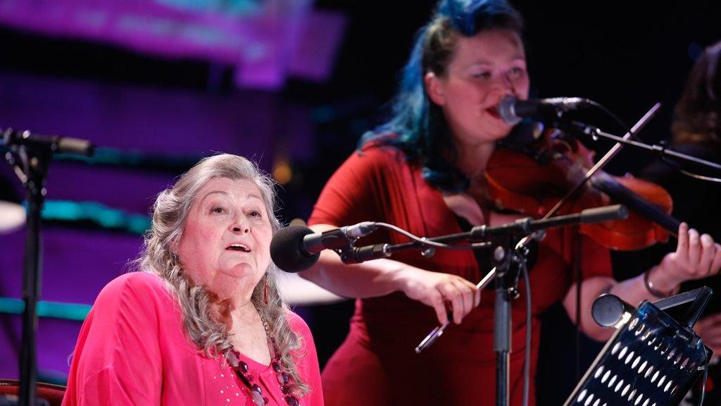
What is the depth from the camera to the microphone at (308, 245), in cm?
567.1
